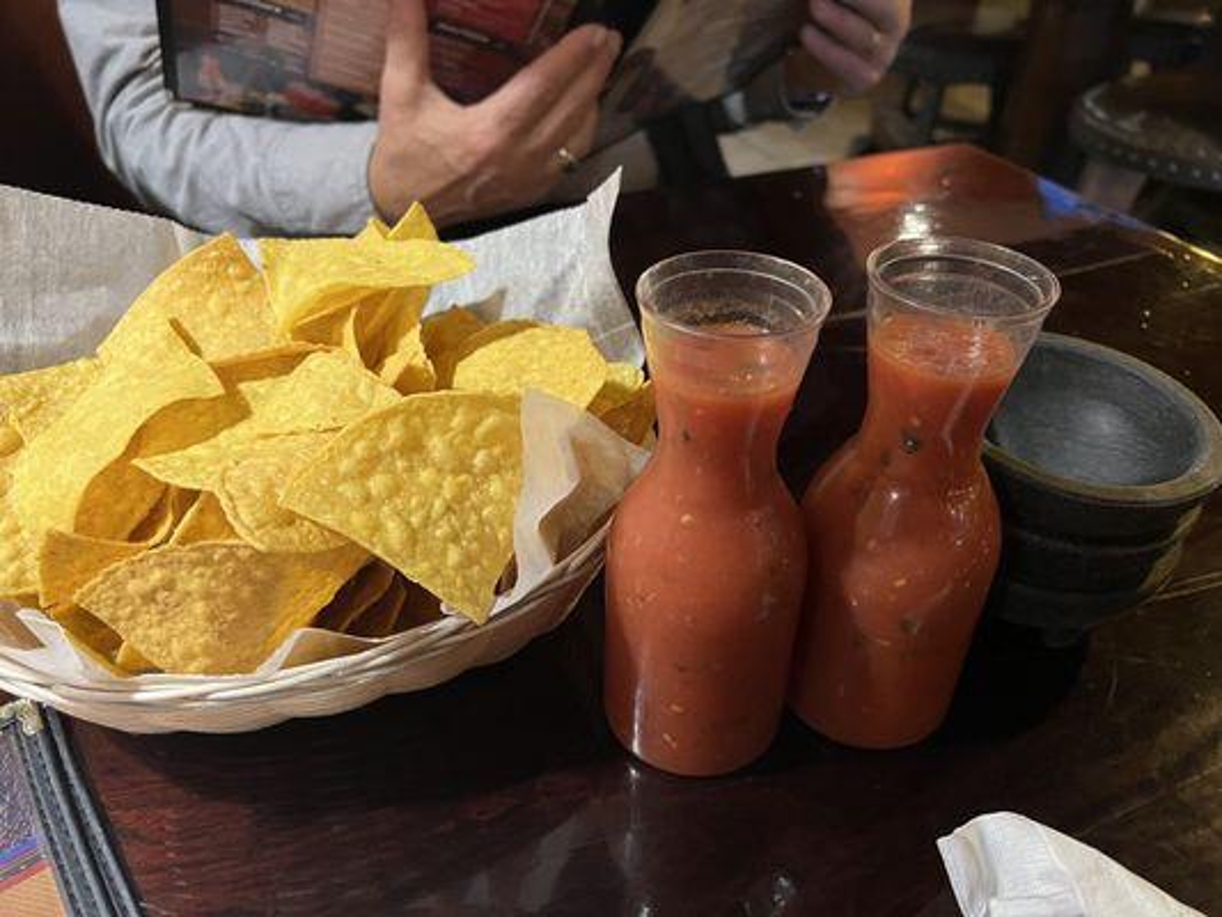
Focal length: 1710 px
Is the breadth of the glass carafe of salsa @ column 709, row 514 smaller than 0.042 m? nope
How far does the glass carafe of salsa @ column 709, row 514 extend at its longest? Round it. 0.16 m
